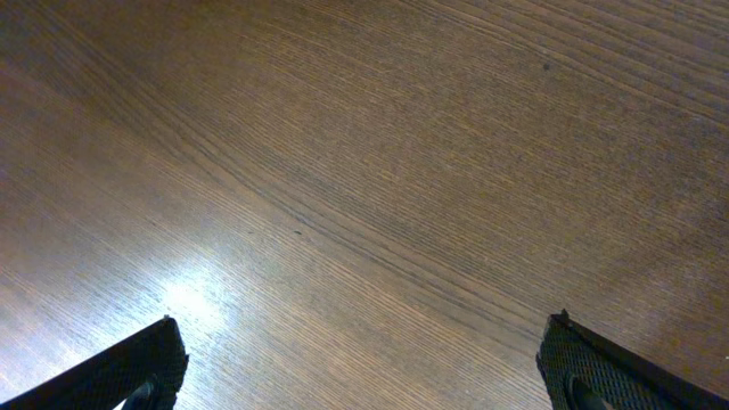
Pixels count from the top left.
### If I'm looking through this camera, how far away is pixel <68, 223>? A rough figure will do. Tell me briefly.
Depth: 0.33 m.

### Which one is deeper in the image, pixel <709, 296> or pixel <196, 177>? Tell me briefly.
Pixel <196, 177>.

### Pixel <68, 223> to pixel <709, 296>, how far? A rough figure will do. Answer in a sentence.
I'd say 0.48 m.

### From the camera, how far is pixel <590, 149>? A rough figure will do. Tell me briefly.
0.22 m from the camera.

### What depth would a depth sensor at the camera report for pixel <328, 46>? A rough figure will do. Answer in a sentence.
I'd estimate 0.26 m.

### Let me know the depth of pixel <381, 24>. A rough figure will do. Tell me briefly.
About 0.25 m from the camera.

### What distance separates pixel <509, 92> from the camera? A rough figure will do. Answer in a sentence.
I'd estimate 0.23 m.

